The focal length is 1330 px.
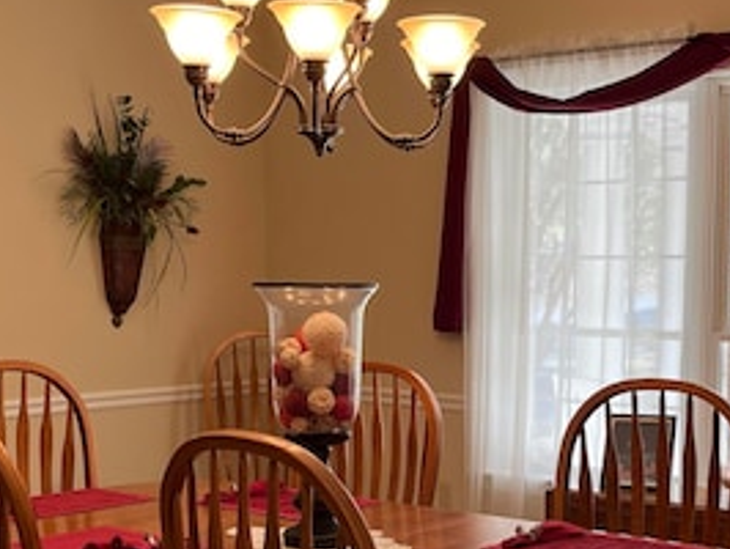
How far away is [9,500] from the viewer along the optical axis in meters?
2.45

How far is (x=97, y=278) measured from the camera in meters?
5.25

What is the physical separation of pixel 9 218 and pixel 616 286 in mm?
2198

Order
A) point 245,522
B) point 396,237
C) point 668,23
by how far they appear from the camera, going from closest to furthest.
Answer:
point 245,522 → point 668,23 → point 396,237

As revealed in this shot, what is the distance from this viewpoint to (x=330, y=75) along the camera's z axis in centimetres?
323

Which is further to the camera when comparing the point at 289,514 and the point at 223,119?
the point at 223,119

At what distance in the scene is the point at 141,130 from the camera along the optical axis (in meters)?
5.34

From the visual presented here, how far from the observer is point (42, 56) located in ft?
16.7

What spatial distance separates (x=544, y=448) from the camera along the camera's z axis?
15.4 ft

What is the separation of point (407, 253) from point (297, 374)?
2.56 meters

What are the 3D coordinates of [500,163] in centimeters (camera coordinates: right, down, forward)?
(49, -40, 484)

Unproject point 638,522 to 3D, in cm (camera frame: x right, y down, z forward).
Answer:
(65, 59, 308)

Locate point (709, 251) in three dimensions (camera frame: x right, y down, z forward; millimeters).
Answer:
(1126, -78, 4283)

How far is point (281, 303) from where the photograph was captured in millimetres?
2766

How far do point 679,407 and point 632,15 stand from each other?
4.38 ft

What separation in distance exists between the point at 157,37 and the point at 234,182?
2.18 ft

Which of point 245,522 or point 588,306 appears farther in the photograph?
point 588,306

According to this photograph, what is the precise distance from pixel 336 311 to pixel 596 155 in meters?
2.05

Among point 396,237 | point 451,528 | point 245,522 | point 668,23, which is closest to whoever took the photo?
point 245,522

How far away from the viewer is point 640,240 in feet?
14.5

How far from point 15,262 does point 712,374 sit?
253 cm

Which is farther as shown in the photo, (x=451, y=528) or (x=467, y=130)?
(x=467, y=130)

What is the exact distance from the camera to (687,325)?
4313 millimetres
